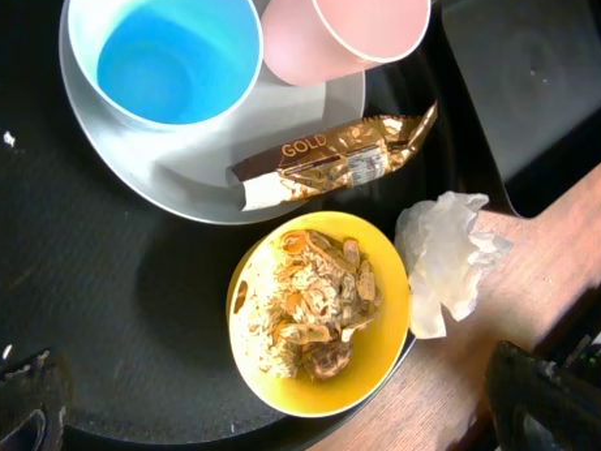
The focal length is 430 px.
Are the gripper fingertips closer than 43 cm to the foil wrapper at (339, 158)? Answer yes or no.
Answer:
yes
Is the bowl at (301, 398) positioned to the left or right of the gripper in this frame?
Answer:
right
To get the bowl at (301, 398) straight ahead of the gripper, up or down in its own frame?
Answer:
down
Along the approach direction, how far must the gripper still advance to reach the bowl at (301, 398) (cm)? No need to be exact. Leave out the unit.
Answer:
11
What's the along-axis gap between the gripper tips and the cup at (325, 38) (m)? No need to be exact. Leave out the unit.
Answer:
0.15
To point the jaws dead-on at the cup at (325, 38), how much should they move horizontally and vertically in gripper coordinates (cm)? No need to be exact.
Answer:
2 to the right, then 6 up
